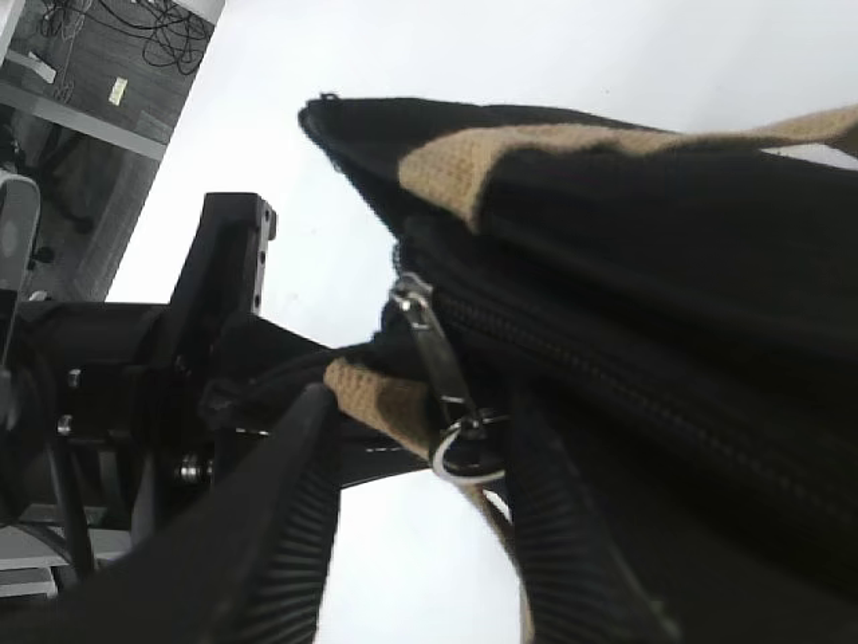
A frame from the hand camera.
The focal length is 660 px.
Q1. How much do I need to move up or down, in my own frame, to center the gripper on the bag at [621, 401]?
A1. up by 0.021 metres

Q2. gripper to the bag: go left or go right?
A2. right

Q3. Let me know the depth of the bag.
A3. 0.093 metres

